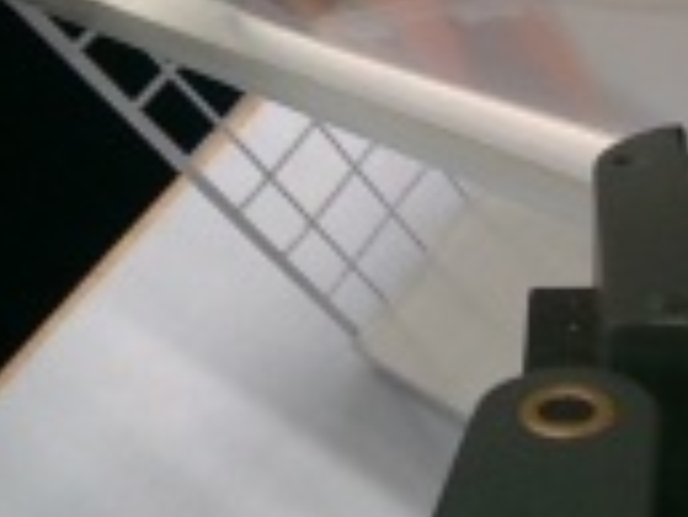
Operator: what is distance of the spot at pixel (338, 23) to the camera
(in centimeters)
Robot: Maybe 18.0 cm.
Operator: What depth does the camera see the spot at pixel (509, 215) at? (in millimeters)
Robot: 429 mm or so.
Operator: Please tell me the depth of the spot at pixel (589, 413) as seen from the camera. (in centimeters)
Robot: About 7.0 cm from the camera.
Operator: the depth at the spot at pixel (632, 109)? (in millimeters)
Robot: Roughly 124 mm.
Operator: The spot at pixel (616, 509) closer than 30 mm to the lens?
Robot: nope
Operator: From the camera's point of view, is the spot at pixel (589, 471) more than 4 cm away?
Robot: yep
